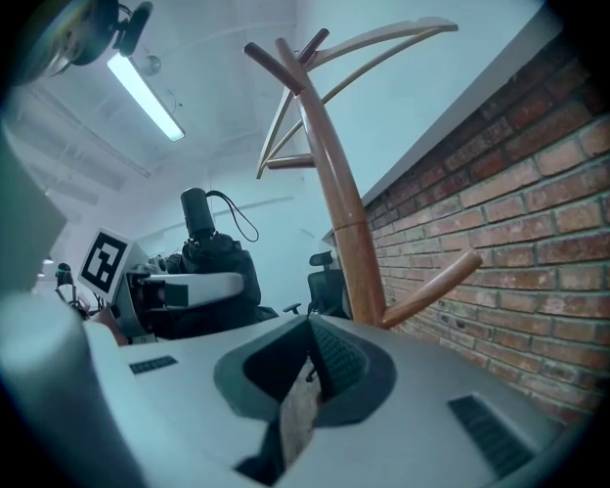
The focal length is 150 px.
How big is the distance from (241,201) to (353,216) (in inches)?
85.70

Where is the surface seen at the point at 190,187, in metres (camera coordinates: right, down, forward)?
(-1.892, -0.926, 1.986)

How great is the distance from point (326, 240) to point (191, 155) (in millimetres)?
2682

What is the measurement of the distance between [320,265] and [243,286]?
1678mm

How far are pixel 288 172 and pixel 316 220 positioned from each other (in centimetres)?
90.7

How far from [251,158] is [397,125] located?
2.328 m

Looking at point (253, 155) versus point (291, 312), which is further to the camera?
point (253, 155)

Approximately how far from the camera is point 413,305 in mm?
92

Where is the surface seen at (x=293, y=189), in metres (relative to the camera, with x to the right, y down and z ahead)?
(-0.163, -0.791, 2.049)

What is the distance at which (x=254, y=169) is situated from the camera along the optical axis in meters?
2.063

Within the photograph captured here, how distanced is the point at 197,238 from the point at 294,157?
5.87 inches

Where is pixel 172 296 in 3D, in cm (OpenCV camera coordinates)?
(-12.2, 4.9, 10.6)

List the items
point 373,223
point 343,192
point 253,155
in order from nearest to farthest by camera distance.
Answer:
point 343,192 < point 373,223 < point 253,155

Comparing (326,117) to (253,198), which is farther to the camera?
(253,198)

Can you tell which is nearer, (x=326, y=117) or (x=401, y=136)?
(x=326, y=117)

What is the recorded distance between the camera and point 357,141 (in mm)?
536

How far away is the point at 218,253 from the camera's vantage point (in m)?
0.142

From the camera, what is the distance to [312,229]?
6.518ft

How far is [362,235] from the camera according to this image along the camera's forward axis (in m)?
0.122

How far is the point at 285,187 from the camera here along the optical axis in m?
2.048

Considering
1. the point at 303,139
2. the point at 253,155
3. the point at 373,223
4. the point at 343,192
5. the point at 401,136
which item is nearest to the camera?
the point at 343,192

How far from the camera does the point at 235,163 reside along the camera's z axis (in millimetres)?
2065

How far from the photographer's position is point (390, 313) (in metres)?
0.105
